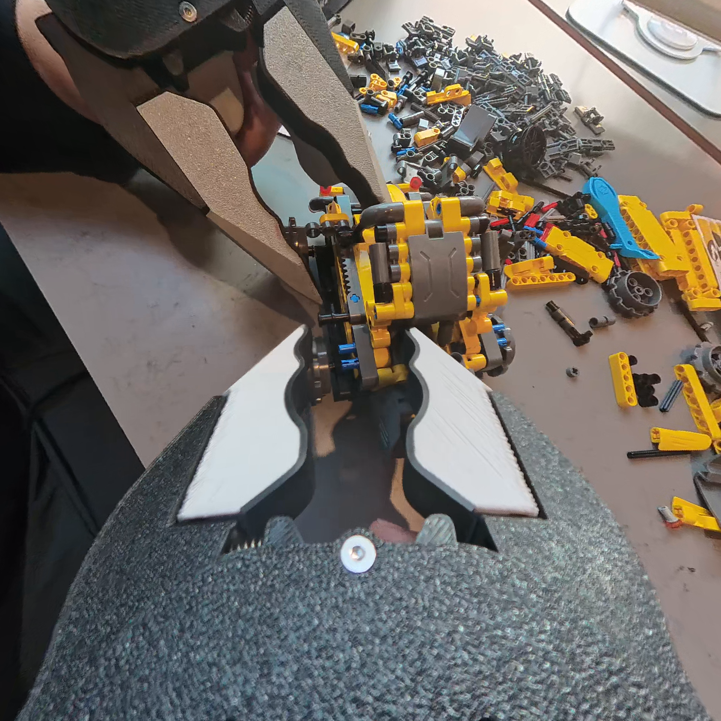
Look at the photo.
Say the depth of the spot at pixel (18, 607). 0.208 m.
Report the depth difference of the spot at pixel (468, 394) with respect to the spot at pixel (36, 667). -0.115 m.
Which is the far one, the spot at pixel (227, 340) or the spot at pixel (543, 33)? The spot at pixel (543, 33).
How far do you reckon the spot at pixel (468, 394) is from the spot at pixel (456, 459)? 0.027 m.
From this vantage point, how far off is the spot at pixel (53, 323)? 0.292 m.
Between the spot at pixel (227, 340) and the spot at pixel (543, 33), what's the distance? 0.493 m.
